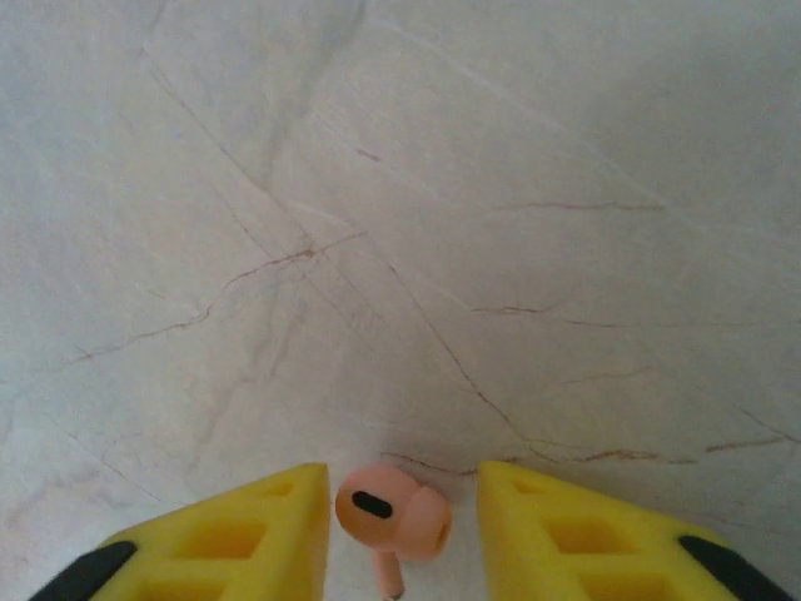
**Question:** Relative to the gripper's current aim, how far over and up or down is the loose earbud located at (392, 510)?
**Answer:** Left: 0.2 centimetres, down: 0.4 centimetres

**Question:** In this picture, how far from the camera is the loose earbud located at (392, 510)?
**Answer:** 9.3 centimetres

